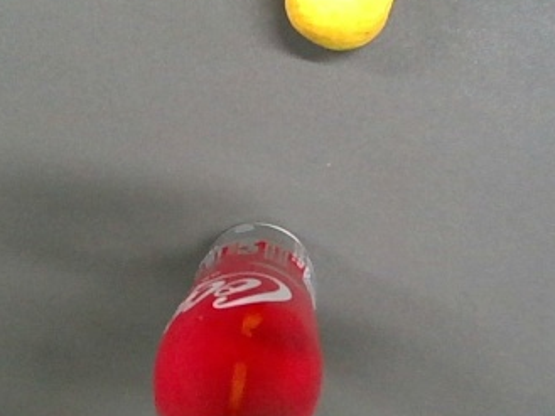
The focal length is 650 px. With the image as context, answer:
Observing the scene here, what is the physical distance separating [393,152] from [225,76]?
8.0 cm

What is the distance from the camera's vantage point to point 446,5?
0.903 ft

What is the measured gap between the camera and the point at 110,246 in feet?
0.964

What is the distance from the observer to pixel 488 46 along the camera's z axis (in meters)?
0.278

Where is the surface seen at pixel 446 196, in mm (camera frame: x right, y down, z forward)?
(75, -5, 290)

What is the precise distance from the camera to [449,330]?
11.84 inches

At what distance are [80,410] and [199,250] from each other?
0.099 metres

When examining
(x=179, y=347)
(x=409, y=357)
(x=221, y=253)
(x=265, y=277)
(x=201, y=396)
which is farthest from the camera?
(x=409, y=357)

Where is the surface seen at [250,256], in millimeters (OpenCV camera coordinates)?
(-10, 18, 236)

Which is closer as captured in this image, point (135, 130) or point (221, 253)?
point (221, 253)

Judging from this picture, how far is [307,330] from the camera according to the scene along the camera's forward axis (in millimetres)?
183

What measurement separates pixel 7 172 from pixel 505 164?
0.221 m

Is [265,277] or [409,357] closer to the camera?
[265,277]

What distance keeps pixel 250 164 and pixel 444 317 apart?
114mm

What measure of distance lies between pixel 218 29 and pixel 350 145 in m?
0.075

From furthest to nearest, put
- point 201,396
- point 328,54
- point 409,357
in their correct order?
point 409,357, point 328,54, point 201,396

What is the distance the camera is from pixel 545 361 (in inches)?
11.94

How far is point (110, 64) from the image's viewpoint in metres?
0.280

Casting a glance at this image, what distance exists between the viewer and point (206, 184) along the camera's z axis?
289 mm

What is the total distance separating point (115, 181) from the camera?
28.9 cm

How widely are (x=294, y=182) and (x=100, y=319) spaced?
0.110m

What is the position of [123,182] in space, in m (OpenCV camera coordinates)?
(-0.068, -0.011, 0.289)

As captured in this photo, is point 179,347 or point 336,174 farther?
point 336,174
